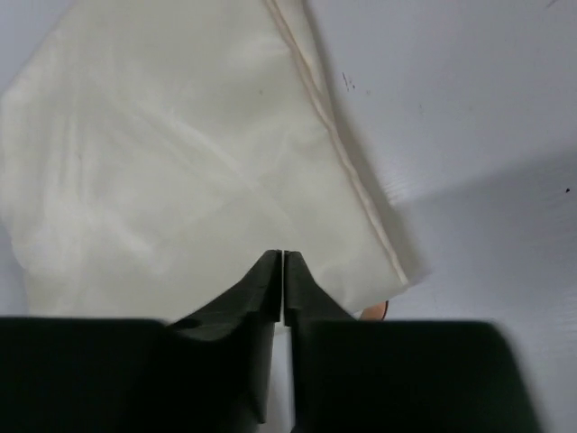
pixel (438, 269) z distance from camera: 23.3 centimeters
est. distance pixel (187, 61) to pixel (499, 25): 23.0 centimeters
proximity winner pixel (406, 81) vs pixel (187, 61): pixel (406, 81)
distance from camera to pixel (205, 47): 28.8 centimeters
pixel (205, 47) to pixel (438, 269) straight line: 24.8 centimeters
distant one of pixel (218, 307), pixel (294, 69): pixel (294, 69)
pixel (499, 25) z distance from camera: 20.1 centimeters
